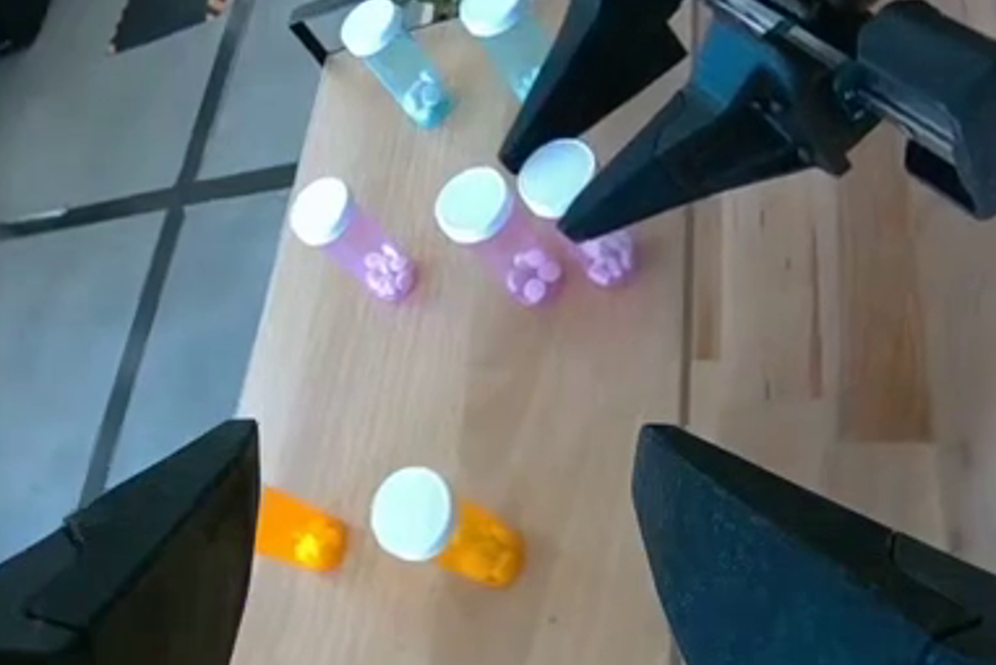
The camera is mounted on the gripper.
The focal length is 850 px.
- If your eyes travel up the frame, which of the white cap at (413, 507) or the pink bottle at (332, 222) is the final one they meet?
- the pink bottle
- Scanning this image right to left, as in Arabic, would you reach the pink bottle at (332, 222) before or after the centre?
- after
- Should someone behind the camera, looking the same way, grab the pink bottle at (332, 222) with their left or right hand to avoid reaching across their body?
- left
